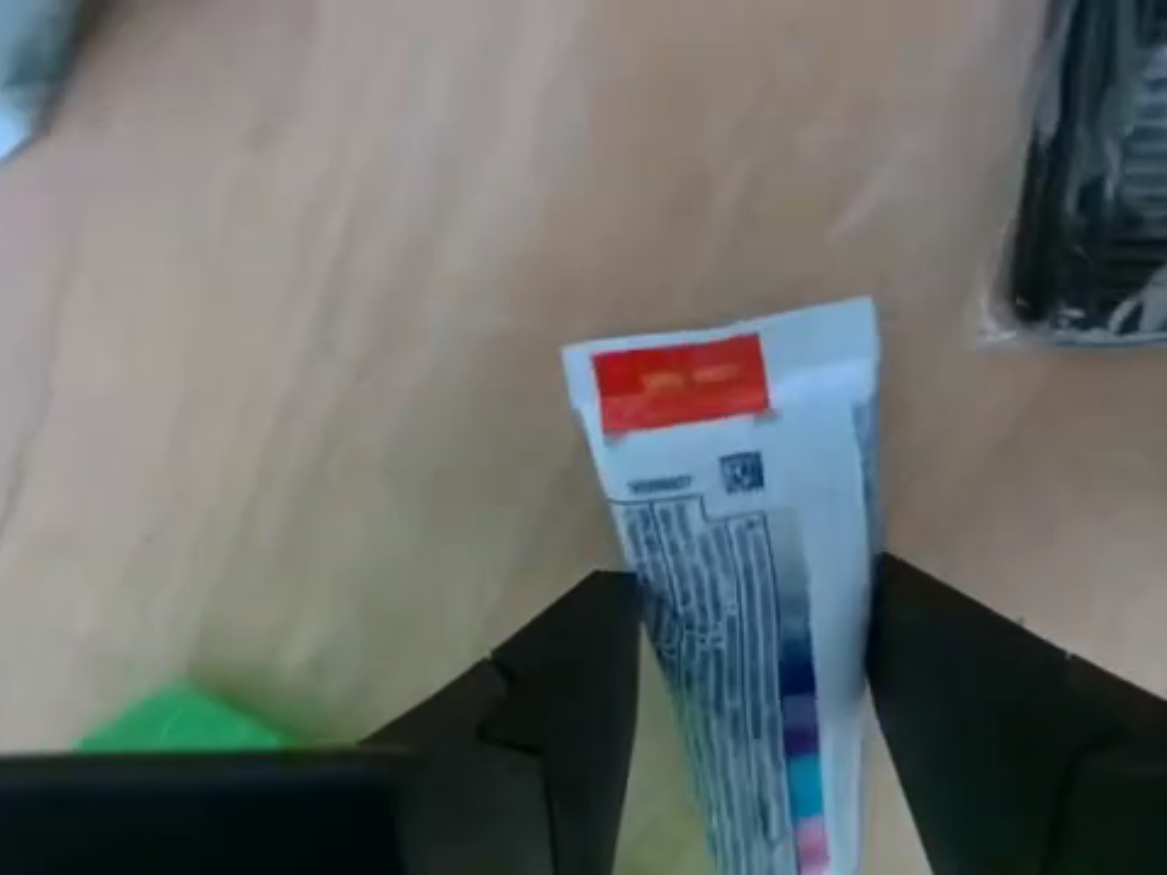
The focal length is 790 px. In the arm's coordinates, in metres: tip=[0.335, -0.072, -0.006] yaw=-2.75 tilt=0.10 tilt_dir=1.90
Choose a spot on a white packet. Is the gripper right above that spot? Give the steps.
White packet: pixel (728, 411)
Where the gripper would land: (745, 585)
Gap right in the picture: about -0.004 m
Gap up in the picture: about 0.031 m
Picture right, in the arm's axes = (cos(yaw), sin(yaw)) = (cos(-2.75), sin(-2.75)) = (-0.924, -0.382)
Picture up, in the arm's axes = (-sin(yaw), cos(yaw)) = (0.382, -0.924)
Move = gap right * picture right + gap up * picture up = -0.004 * (-0.924, -0.382) + 0.031 * (0.382, -0.924) = (0.016, -0.027) m
Target = tip + move = (0.335, -0.072) + (0.016, -0.027) = (0.351, -0.099) m
Distance to move = sqrt(0.016^2 + (-0.027)^2) = 0.031 m
Lined up (within 0.02 m)? 0.031 >= 0.02, so no
